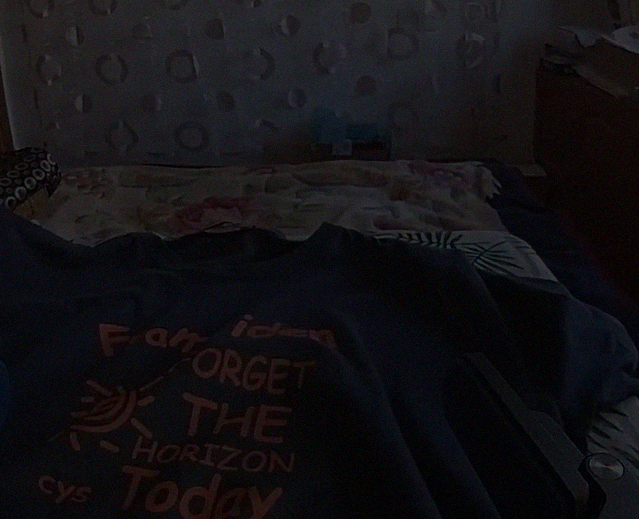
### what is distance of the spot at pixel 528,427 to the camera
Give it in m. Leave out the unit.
0.09

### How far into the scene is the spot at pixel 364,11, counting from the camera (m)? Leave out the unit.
1.95

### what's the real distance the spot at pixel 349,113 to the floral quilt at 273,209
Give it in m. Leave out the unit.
1.06

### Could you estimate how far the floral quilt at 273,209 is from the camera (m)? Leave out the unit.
1.23

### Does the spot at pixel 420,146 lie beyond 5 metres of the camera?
no

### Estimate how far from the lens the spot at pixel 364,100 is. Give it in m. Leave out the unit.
2.11

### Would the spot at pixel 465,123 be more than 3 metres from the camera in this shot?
no

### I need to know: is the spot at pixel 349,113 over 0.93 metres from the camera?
yes

